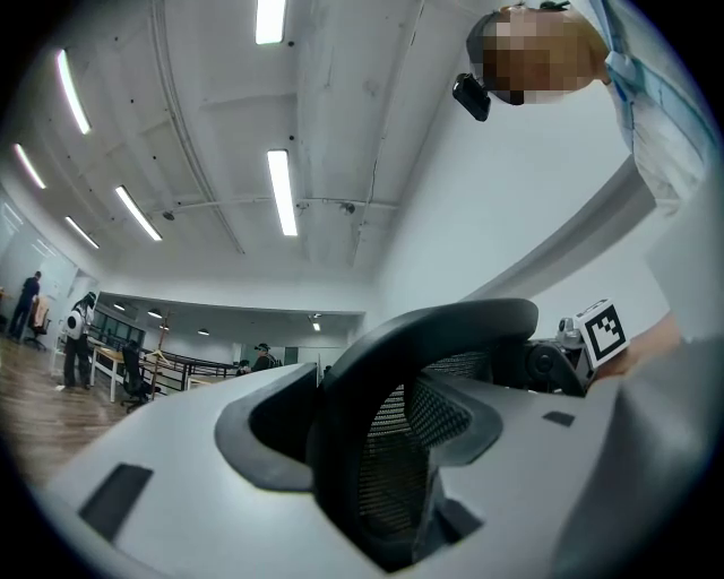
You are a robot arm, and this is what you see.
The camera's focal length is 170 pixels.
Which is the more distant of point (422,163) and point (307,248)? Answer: Point (307,248).
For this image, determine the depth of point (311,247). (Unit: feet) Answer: 10.3 ft.
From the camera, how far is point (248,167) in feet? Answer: 6.0 ft.
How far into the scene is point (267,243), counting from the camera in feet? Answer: 10.7 ft.
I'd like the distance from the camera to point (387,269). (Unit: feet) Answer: 8.9 ft.
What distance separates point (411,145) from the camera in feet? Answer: 5.1 ft.
